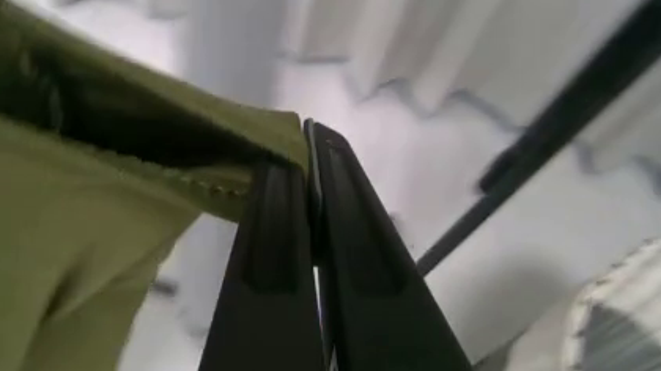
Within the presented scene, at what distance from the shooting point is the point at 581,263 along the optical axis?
1.234m

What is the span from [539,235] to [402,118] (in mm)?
414

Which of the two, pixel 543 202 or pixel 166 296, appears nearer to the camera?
pixel 166 296

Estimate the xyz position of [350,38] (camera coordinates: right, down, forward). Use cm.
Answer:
(4.6, -37.2, 128.5)

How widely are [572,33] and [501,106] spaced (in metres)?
0.268

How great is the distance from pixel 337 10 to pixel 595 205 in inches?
31.28

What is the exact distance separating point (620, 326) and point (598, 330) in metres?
0.034

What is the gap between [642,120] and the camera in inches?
49.65

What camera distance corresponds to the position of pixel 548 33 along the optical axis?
114.8 centimetres

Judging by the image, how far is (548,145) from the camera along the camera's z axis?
0.554 metres

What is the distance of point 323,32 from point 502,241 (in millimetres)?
647

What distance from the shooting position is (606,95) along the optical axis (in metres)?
0.484

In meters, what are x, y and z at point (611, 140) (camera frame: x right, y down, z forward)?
(0.685, -0.114, 1.348)

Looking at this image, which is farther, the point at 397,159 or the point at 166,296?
the point at 397,159

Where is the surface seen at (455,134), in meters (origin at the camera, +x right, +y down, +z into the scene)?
(0.310, -0.131, 1.338)

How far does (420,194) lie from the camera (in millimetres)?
1207

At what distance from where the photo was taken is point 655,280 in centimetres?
74.7

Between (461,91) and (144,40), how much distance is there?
851 millimetres

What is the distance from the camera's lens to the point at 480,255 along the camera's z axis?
117.2 cm

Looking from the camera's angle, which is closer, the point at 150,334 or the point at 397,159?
the point at 150,334

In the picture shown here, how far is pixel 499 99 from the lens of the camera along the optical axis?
1350 mm
